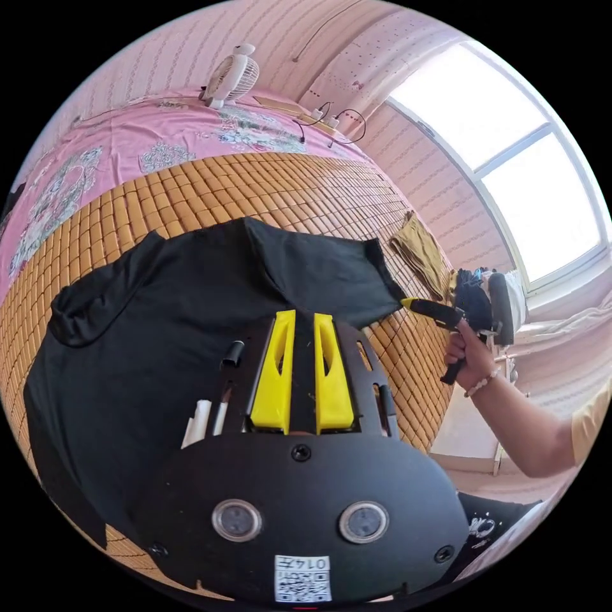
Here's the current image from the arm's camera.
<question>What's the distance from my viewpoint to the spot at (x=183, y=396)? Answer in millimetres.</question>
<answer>150</answer>
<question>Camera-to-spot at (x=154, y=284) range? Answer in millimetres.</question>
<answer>160</answer>
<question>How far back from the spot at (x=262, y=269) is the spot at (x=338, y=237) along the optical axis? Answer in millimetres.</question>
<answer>106</answer>
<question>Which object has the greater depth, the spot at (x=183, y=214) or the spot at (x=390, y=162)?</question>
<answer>spot at (x=390, y=162)</answer>
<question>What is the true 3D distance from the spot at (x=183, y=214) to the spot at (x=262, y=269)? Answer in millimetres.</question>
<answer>158</answer>
